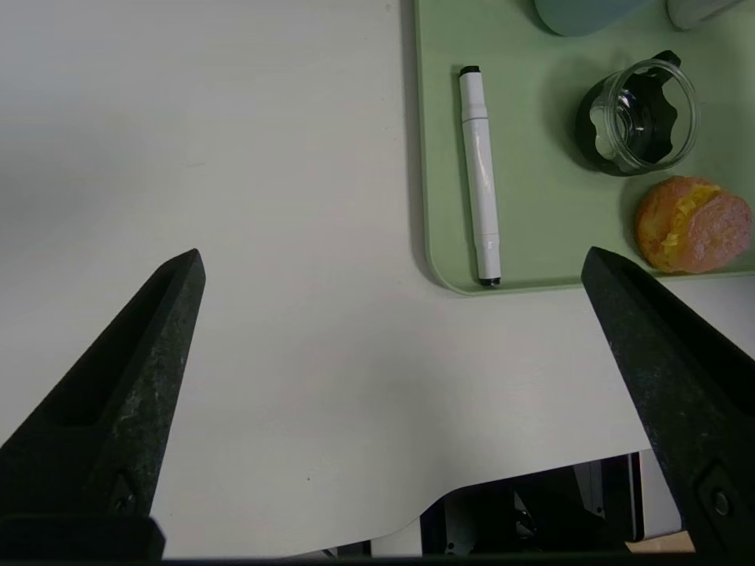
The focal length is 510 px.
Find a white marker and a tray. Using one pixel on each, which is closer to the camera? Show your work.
White marker: pixel (469, 77), depth ≈ 35.5 cm
Tray: pixel (749, 53), depth ≈ 43.4 cm
Depths: 35.5 < 43.4
Closer to the camera: white marker
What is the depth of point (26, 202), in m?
0.30
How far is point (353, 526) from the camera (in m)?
0.35
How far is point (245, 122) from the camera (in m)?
0.33
